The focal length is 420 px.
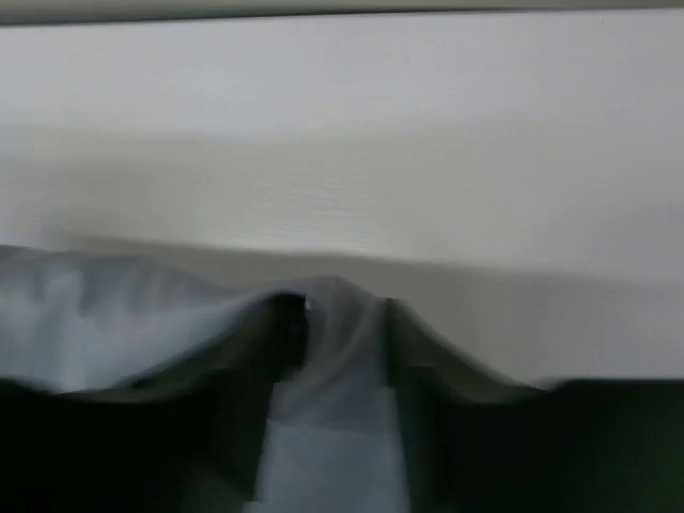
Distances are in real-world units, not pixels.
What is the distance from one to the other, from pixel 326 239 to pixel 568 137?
0.646 ft

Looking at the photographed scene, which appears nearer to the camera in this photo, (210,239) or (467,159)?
(467,159)

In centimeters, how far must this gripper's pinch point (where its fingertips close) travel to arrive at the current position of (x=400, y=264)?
18.4

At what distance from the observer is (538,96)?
310 mm

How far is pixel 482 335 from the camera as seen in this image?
1.020 ft

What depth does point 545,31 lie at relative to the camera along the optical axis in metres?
0.311

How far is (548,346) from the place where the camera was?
30.0 centimetres

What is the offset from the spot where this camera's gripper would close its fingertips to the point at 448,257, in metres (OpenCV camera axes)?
(0.080, -0.016, 0.171)

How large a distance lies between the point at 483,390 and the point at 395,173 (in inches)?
10.83

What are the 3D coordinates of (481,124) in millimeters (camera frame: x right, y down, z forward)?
(99, -98, 319)

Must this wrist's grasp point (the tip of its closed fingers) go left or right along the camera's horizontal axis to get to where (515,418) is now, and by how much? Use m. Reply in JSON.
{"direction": "right", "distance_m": 0.020}

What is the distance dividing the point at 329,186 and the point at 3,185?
35.6 cm

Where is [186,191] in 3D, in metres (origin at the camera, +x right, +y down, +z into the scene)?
(-0.149, -0.055, 0.377)

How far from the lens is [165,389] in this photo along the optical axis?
7.0 centimetres

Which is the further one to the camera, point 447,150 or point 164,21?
point 164,21

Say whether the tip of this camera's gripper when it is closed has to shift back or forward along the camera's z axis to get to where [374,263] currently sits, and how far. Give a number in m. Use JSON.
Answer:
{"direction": "forward", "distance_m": 0.183}

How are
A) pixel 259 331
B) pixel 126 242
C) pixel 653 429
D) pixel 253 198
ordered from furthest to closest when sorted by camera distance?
pixel 126 242 → pixel 253 198 → pixel 259 331 → pixel 653 429

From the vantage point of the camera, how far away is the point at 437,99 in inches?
12.90

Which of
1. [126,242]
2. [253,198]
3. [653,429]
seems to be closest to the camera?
[653,429]

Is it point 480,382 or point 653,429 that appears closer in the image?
point 653,429

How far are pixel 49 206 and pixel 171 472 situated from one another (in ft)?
1.503

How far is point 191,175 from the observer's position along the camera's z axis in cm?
37.7

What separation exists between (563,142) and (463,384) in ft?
0.938

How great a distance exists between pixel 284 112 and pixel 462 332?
23.2cm

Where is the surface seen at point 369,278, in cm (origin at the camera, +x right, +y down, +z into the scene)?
(1.4, 2.0, 33.1)

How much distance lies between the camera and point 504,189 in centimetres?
31.3

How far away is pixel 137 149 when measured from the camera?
15.47 inches
